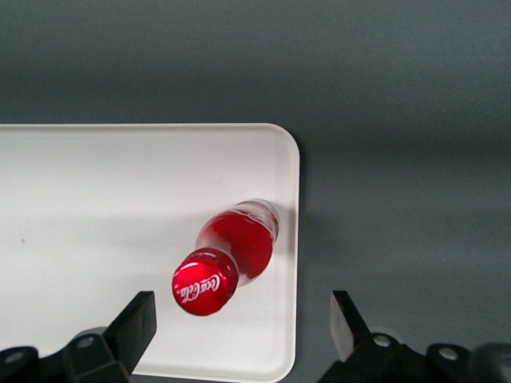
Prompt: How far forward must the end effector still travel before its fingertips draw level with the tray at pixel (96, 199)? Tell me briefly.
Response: Approximately 18.3 cm.

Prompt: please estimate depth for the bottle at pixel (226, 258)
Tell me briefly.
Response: About 14.9 cm.

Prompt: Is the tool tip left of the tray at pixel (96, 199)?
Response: No

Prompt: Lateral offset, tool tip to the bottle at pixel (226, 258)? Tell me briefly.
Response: About 0.6 cm left.

